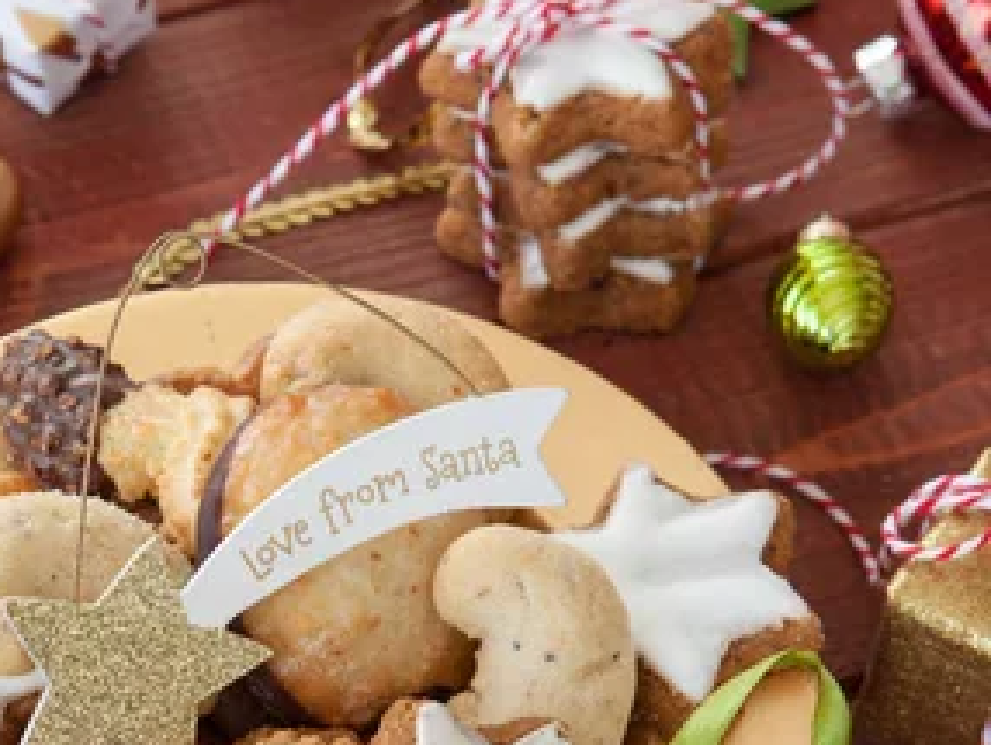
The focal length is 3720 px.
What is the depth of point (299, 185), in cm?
103.0
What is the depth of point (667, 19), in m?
0.94
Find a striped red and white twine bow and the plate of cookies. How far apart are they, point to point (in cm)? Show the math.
Striped red and white twine bow: at (552, 22), depth ~ 93.0 cm
Plate of cookies: at (240, 712), depth ~ 85.1 cm
Gap in the image plane ~ 18.9 cm
Depth gap = 93.0 - 85.1 = 7.9 cm
Straight-line distance = sqrt(gap in the image plane**2 + depth gap**2) = sqrt(18.9**2 + 7.9**2) = 20.5 cm
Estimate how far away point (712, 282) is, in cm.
101.0
